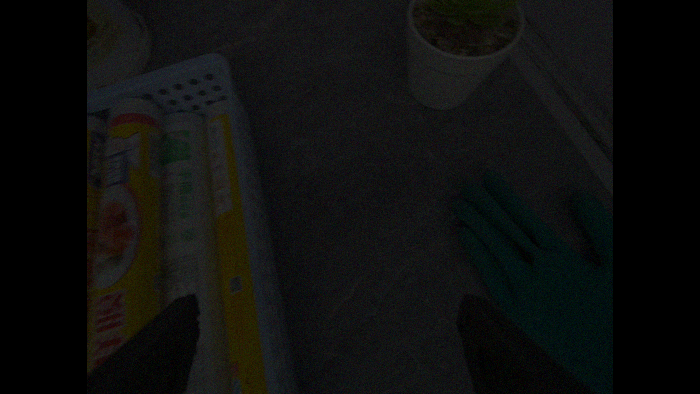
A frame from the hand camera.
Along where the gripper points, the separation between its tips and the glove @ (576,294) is 8.3 centimetres.
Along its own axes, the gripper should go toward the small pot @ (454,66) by 10.4 centimetres right and 4.6 centimetres up.
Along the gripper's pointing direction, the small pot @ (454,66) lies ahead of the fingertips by 17.7 centimetres.
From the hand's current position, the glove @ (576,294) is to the right.
